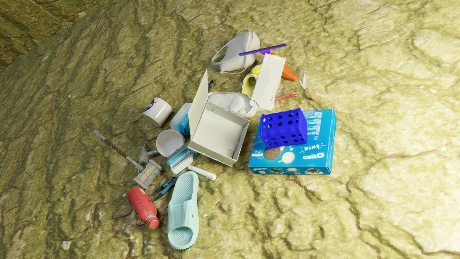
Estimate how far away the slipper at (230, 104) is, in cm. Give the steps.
Edges: (208, 93), (256, 112)
True span across the line of sight ≈ 18.7 cm
Span in the image = √((256 - 208)² + (112 - 93)²) = 52 px
Focal length ≈ 330 px
Distance from the camera = focal length × true span / span in the image = 330 × 18.7 / 52 = 118.7 cm
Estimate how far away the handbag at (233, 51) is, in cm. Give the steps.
Edges: (220, 72), (259, 39)
True span across the line of sight ≈ 21.5 cm
Span in the image = √((259 - 220)² + (72 - 39)²) = 51 px
Distance from the camera = focal length × true span / span in the image = 330 × 21.5 / 51 = 139.1 cm
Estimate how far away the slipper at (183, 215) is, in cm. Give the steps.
Edges: (183, 172), (183, 250)
True span across the line of sight ≈ 24.2 cm
Span in the image = 250 - 172 = 78 px
Distance from the camera = focal length × true span / span in the image = 330 × 24.2 / 78 = 102.4 cm
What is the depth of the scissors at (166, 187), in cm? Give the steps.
Edges: (151, 200), (185, 170)
True span across the line of sight ≈ 15.8 cm
Span in the image = √((185 - 151)² + (200 - 170)²) = 45 px
Distance from the camera = focal length × true span / span in the image = 330 × 15.8 / 45 = 115.9 cm
